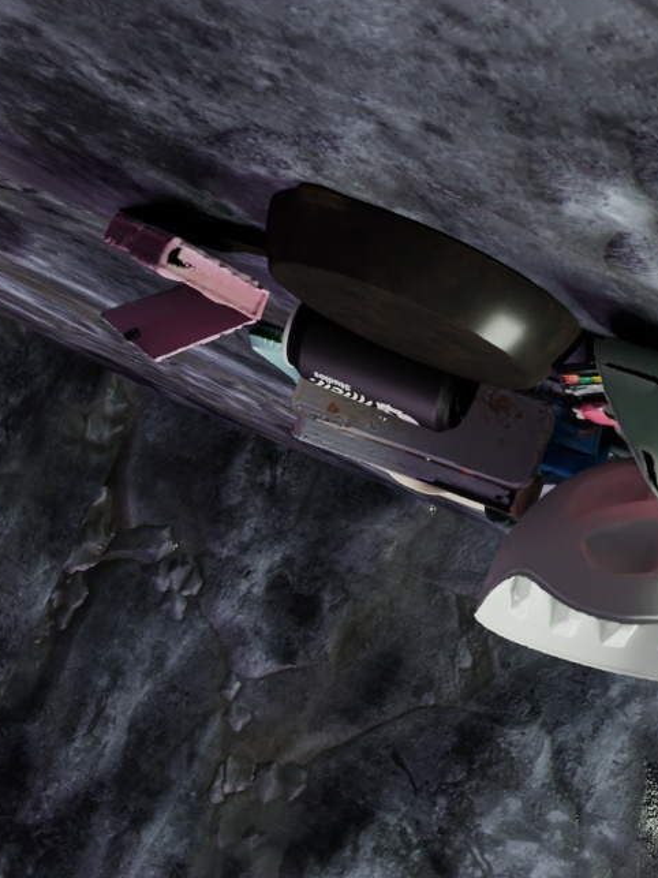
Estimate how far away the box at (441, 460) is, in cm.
105.8
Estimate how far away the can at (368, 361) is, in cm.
98.9
